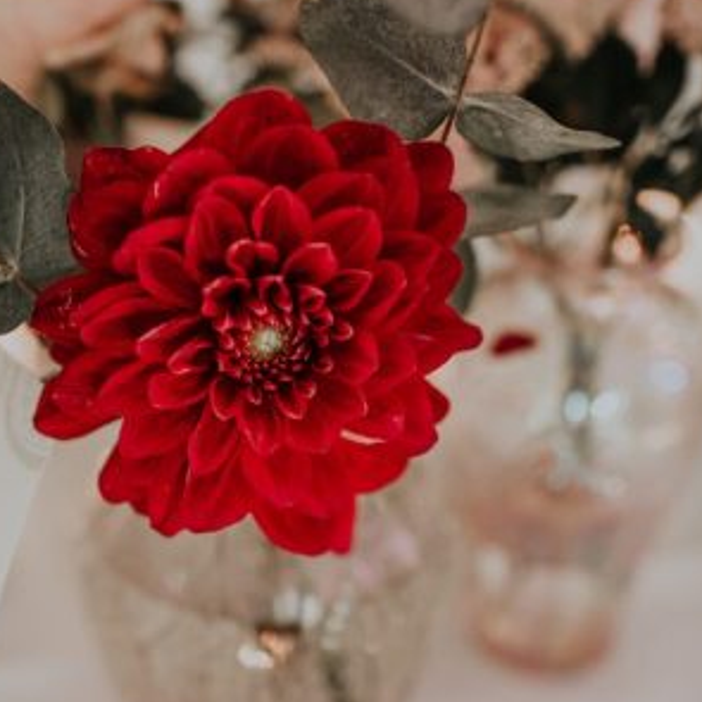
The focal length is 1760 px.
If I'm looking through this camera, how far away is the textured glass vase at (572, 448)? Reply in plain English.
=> Approximately 56.8 cm.
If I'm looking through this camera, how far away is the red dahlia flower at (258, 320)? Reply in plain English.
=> Approximately 35.7 cm.
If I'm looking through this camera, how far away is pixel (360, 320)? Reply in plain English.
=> Approximately 35.7 cm.
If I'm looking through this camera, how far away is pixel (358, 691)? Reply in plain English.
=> Approximately 50.0 cm.
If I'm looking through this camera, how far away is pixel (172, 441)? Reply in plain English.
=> Approximately 36.1 cm.
